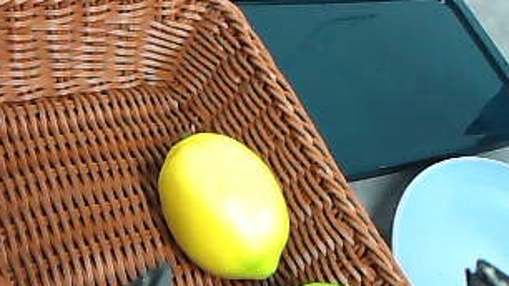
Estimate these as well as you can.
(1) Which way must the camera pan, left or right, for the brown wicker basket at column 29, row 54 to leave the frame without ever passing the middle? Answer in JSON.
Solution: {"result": "right"}
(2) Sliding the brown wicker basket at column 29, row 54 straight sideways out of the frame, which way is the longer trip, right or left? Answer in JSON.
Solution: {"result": "right"}
